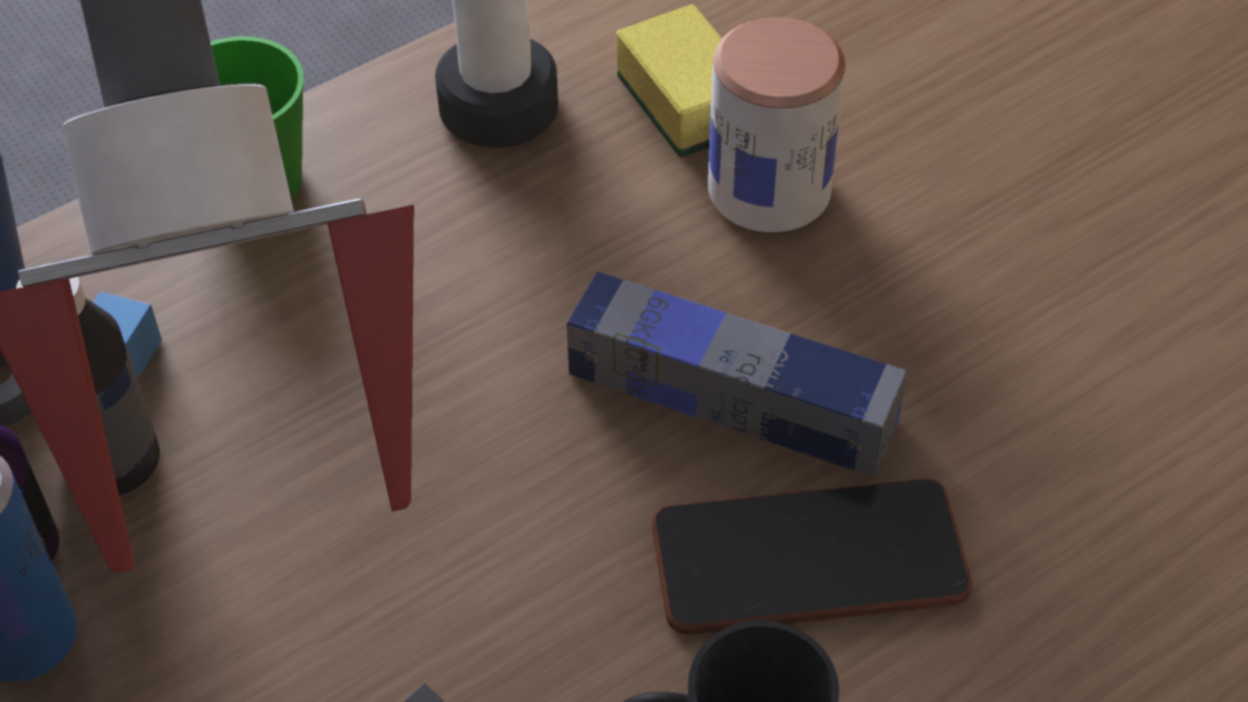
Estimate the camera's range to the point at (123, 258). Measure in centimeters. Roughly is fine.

Roughly 67 cm.

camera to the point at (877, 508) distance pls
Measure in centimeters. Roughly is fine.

Roughly 99 cm.

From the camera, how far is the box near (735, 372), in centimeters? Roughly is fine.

Roughly 100 cm.

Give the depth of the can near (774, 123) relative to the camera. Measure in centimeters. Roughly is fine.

Roughly 105 cm.

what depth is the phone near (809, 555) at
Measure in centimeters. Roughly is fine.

Roughly 97 cm.

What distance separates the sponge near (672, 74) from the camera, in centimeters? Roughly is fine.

Roughly 115 cm.

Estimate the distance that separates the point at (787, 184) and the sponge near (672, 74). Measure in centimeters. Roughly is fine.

Roughly 12 cm.

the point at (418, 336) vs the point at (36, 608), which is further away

The point at (418, 336).

